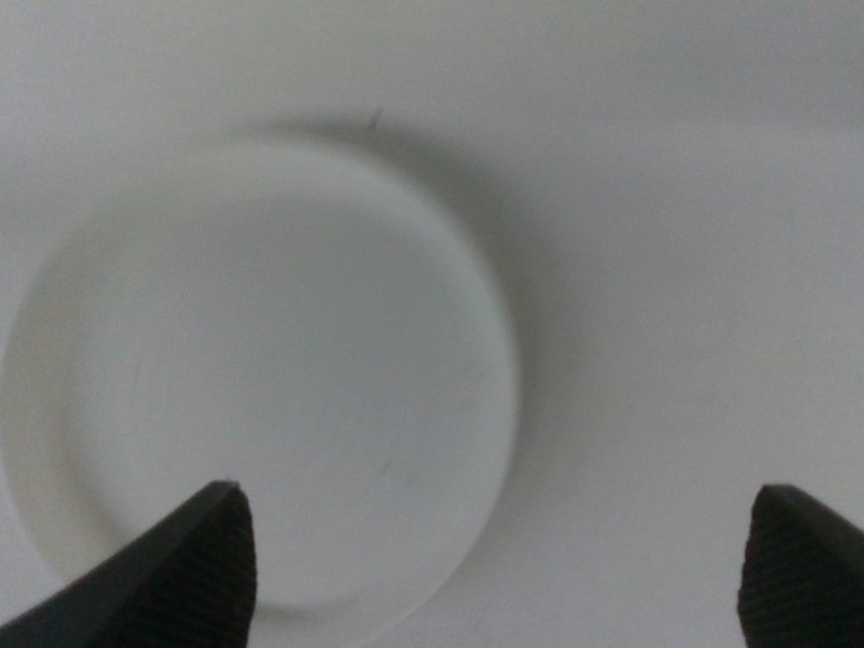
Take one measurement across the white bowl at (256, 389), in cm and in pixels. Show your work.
Actual span: about 18.8 cm
Edge pixels: (25, 300), (505, 470)
Span in pixels = sqrt((505 - 25)^2 + (470 - 300)^2) = 509 px
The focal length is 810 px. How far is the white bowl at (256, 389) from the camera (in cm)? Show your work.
Distance = focal length * actual span / span in pixels = 810 * 18.8 / 509 = 29.9 cm
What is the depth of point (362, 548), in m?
0.288
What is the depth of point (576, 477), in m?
0.281
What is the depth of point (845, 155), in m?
0.279
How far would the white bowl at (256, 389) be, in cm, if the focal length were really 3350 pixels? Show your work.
Distance = focal length * actual span / span in pixels = 3350 * 18.8 / 509 = 123.7 cm
